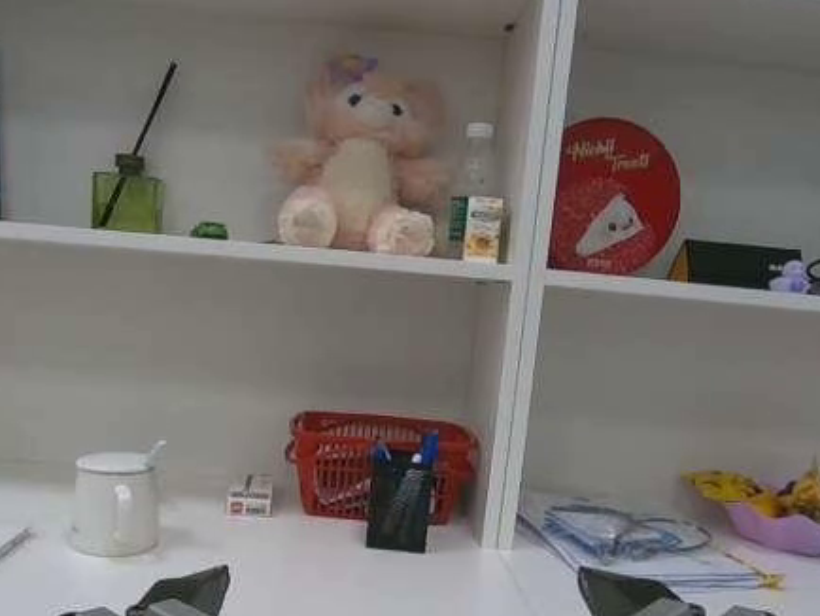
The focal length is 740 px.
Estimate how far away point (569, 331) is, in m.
1.125
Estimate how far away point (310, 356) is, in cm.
111.9
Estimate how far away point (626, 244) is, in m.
1.025
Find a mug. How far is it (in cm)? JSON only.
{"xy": [118, 503], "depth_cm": 76.8}
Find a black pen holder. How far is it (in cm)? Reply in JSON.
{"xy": [399, 505], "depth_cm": 87.7}
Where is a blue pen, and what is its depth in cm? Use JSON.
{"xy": [424, 450], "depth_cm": 90.1}
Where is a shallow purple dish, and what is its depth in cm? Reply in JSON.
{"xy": [794, 520], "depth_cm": 96.8}
